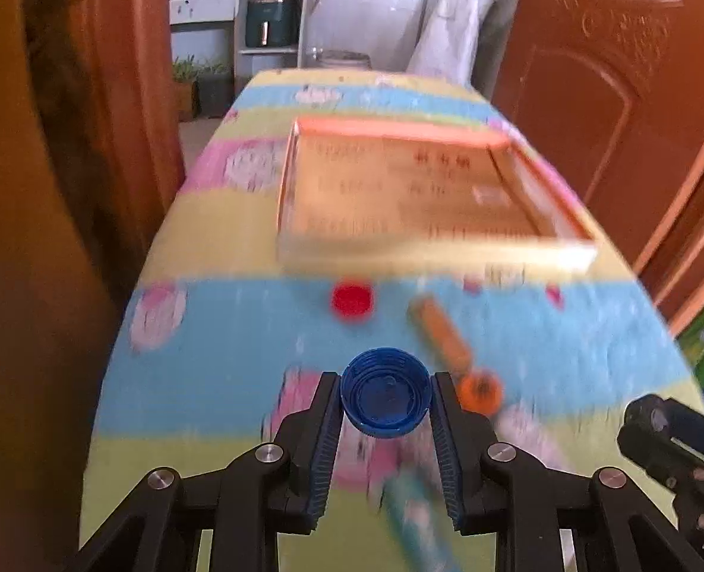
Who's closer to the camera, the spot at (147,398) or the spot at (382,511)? The closer one is the spot at (382,511).
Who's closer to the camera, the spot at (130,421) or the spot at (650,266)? The closer one is the spot at (130,421).
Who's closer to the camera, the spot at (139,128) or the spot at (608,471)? The closer one is the spot at (608,471).
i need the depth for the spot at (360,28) The spot at (360,28) sits about 175.5 cm away.
